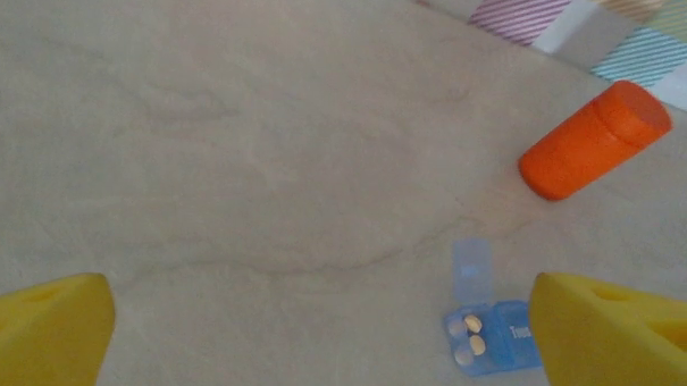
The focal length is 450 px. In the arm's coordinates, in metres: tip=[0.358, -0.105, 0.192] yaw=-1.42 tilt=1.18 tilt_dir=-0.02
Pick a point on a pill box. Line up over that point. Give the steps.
Pill box: pixel (487, 341)
Going straight down, the gripper lands: below the picture
Offset right in the picture ≈ 0.177 m
Offset up in the picture ≈ 0.044 m
Picture right, in the arm's axes = (cos(yaw), sin(yaw)) = (cos(-1.42), sin(-1.42)) = (0.150, -0.989)
Picture up, in the arm's axes = (-sin(yaw), cos(yaw)) = (0.989, 0.150)
Move = offset right × picture right + offset up × picture up = 0.177 × (0.150, -0.989) + 0.044 × (0.989, 0.150) = (0.070, -0.168) m
New position = tip + move = (0.358, -0.105) + (0.070, -0.168) = (0.428, -0.273) m
Distance to move = √(0.070² + (-0.168)²) = 0.182 m
Lined up before moving (within 0.02 m)? 0.182 ≥ 0.02, so no
